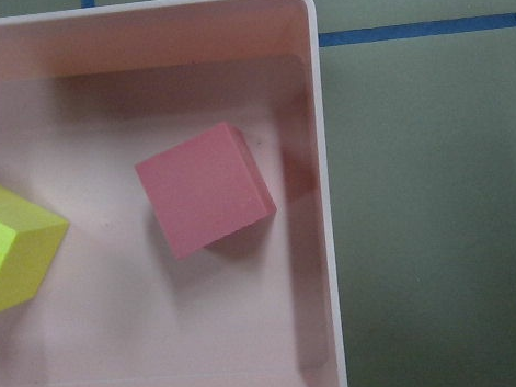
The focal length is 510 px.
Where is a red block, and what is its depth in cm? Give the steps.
Location: (204, 184)
Edge pixels: (183, 143), (226, 234)
Apparent span = sqrt((226 - 183)^2 + (234 - 143)^2) = 101 px
Physical span ≈ 6.0 cm
Depth = focal length * physical span / apparent span = 510 * 6.0 / 101 = 30.3 cm
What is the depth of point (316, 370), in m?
0.352
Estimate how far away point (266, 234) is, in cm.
35.8
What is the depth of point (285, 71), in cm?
36.2
